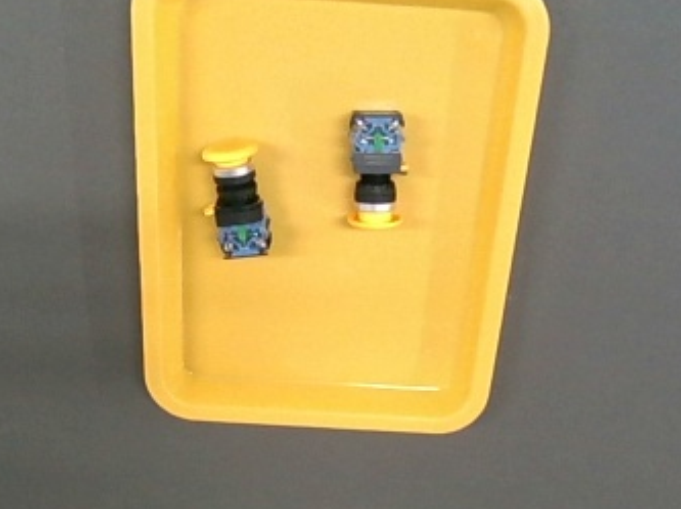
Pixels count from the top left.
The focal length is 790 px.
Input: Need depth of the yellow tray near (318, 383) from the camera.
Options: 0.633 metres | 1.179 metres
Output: 0.633 metres
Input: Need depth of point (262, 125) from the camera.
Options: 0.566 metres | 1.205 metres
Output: 0.566 metres
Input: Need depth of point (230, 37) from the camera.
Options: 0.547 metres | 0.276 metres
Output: 0.547 metres
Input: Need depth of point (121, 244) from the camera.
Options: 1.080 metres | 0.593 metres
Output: 0.593 metres
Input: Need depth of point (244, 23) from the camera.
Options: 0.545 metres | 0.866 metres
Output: 0.545 metres
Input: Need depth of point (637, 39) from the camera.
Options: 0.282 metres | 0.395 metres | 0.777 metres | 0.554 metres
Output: 0.554 metres
